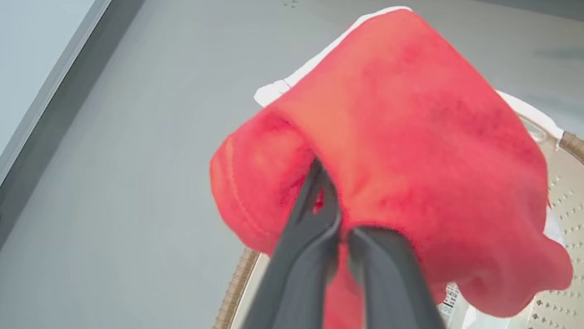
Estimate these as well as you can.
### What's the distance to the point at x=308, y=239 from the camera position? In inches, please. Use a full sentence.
In this image, the depth of the point at x=308, y=239 is roughly 3.1 in.

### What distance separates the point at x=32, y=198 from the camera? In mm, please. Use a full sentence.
The depth of the point at x=32, y=198 is 636 mm.

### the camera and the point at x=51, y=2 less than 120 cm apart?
yep

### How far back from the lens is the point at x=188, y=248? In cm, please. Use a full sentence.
The estimated depth of the point at x=188, y=248 from the camera is 51.7 cm.

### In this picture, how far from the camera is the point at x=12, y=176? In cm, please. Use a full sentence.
From the viewpoint of this photo, the point at x=12, y=176 is 66.2 cm away.

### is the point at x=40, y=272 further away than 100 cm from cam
nope

